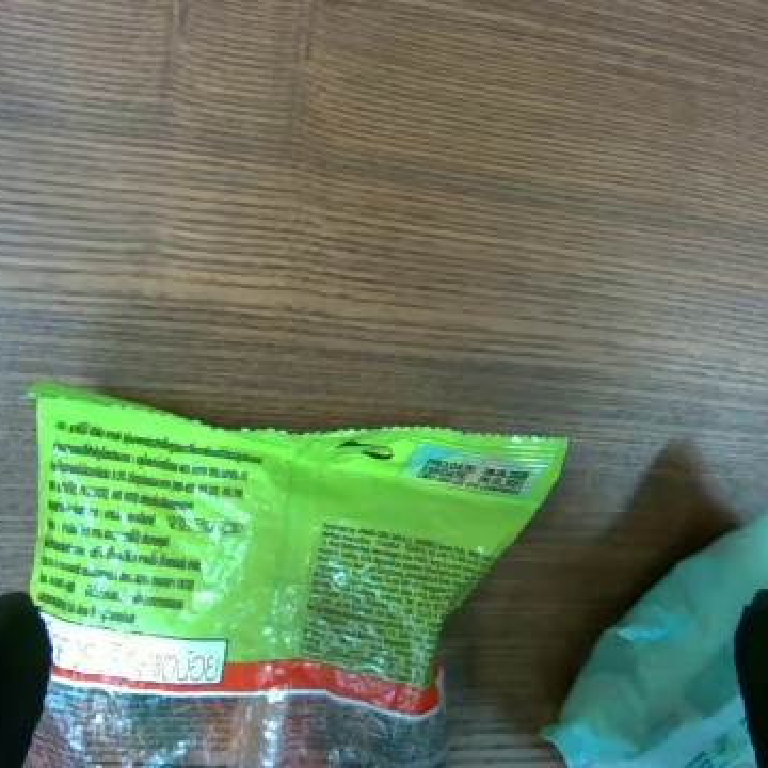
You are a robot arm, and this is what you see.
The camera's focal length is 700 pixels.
Relative to my fingertips, how far to the side is the green snack bag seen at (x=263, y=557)? Tell me briefly.
Answer: That's 3 centimeters left.
How far is the pale teal plastic packet laterally from where the fingertips are? Tell me briefly.
Answer: Looks like 8 centimeters right.
how much further does the gripper need to advance to be level with the pale teal plastic packet
Tell me briefly.
Answer: Looks like 8 centimeters.
